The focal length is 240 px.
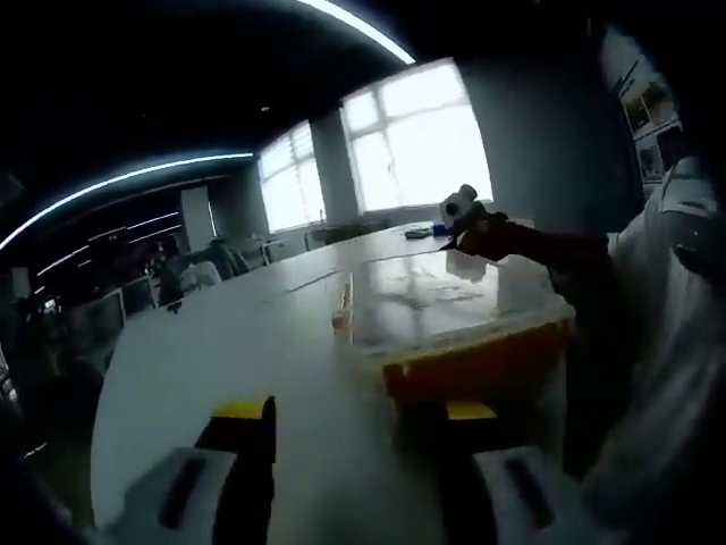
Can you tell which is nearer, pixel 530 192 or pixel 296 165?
pixel 530 192

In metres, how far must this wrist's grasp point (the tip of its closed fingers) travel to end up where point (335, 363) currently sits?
0.157

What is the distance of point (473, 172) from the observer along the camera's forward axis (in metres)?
2.231

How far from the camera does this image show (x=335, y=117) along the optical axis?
9.716 feet

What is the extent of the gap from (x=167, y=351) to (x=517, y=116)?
3054mm

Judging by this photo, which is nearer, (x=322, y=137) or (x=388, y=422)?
(x=388, y=422)

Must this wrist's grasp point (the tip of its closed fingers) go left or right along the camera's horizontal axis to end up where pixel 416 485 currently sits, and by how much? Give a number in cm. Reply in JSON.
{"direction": "right", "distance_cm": 3.8}

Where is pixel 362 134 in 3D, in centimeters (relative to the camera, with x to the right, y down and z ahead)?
(0.5, -214.3, 289.3)

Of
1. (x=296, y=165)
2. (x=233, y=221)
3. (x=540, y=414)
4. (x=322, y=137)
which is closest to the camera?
(x=540, y=414)

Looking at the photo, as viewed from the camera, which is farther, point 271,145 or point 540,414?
point 271,145

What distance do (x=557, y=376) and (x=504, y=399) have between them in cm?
6.5

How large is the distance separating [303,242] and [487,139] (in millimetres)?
3145

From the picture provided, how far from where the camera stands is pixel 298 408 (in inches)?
8.11

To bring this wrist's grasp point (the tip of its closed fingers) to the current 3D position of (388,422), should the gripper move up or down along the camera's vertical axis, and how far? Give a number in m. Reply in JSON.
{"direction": "down", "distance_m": 0.059}

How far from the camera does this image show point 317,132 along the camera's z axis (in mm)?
3243

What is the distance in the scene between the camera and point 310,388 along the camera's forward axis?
233mm

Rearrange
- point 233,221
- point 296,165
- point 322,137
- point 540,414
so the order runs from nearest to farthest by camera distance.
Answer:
point 540,414, point 322,137, point 296,165, point 233,221

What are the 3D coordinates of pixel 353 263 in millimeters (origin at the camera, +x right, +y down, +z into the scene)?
(-30, -80, 813)

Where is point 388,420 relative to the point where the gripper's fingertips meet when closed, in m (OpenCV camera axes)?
(0.024, 0.059, 0.052)

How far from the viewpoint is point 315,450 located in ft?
0.509

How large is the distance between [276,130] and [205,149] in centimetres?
141.5

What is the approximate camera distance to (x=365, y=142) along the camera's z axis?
2.903 metres

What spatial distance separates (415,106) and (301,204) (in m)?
2.527

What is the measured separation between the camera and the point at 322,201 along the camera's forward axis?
3.640 meters

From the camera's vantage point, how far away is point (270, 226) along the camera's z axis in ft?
15.397

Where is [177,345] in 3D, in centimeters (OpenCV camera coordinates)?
(-38.4, 12.0, 38.4)

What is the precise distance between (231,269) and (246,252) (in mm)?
2023
